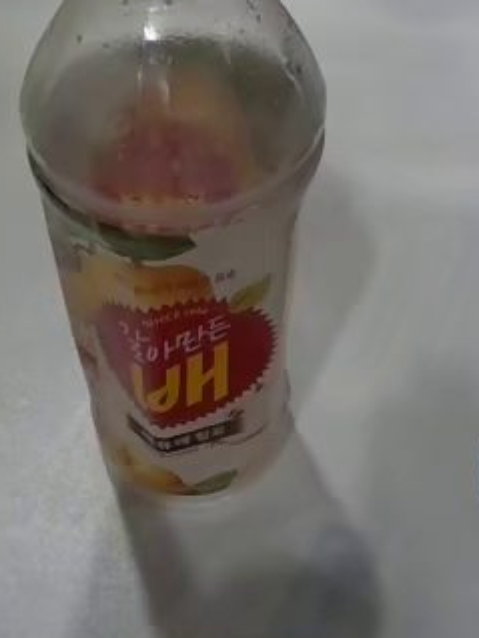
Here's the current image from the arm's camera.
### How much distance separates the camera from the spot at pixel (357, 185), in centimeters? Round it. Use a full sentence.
In camera coordinates, the spot at pixel (357, 185) has a depth of 37 centimeters.

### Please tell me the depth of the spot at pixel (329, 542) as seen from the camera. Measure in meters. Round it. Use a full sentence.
The estimated depth of the spot at pixel (329, 542) from the camera is 0.27 meters.

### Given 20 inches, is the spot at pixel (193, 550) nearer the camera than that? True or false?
true

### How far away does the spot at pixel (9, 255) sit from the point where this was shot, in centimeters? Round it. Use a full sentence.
The spot at pixel (9, 255) lies at roughly 34 centimeters from the camera.

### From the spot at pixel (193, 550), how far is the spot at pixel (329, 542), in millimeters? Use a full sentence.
Going straight from the spot at pixel (193, 550) to the spot at pixel (329, 542) covers 45 millimeters.

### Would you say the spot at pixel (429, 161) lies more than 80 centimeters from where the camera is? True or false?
false

